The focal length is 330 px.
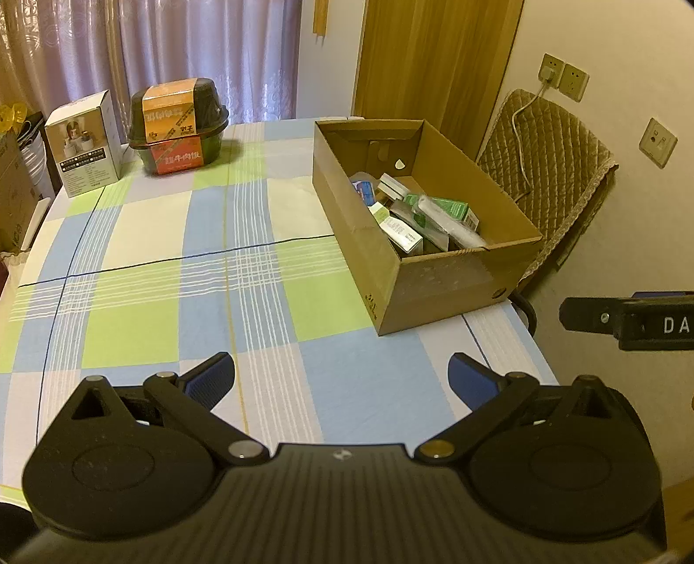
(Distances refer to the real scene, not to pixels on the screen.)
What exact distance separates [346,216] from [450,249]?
0.139 metres

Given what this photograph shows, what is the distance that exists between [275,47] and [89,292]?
4.607ft

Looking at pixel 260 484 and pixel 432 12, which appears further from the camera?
pixel 432 12

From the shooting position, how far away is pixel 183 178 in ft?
1.860

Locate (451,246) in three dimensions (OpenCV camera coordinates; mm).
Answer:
(130, -44, 394)

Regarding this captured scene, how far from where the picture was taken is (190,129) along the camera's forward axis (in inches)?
19.85

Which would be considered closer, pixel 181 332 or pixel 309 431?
pixel 309 431

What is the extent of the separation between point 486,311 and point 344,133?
14.44 inches

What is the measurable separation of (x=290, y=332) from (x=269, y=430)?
12.2 cm

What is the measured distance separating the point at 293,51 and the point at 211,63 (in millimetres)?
398

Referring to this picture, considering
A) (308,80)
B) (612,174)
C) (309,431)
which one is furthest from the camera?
(308,80)

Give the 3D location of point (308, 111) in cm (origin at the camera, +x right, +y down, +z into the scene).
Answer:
(-16.2, -72.3, 125.5)

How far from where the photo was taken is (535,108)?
2.322 ft

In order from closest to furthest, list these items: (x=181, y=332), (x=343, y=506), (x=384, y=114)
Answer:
(x=343, y=506) → (x=181, y=332) → (x=384, y=114)

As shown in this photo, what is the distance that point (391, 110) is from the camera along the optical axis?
83.5 cm

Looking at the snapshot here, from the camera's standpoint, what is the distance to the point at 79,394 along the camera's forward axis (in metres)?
0.067

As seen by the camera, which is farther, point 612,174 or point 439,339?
point 612,174

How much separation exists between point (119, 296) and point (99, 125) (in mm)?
358

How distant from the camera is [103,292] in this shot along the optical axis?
1.253 ft

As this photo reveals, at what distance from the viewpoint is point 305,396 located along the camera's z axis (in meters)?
0.335

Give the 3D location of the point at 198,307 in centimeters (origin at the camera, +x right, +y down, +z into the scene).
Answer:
(-19.2, 3.4, 39.1)

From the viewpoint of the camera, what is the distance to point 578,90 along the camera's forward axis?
585mm

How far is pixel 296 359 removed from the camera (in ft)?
1.192
